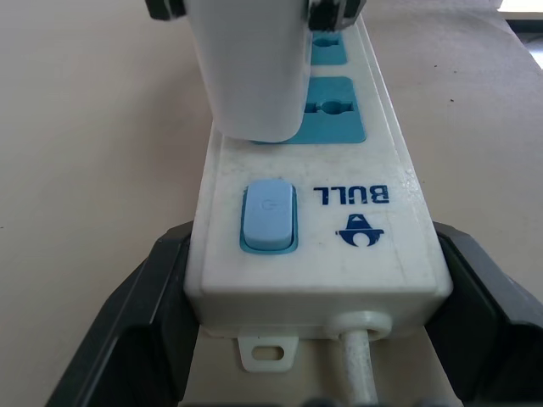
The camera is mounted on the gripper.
If you nudge a selection box from the charger to the long white plastic power strip on this image using arrow keys, do you press left or right? right
To set a block down between the charger and the long white plastic power strip in the image, which side of the charger should it go on, left or right? right
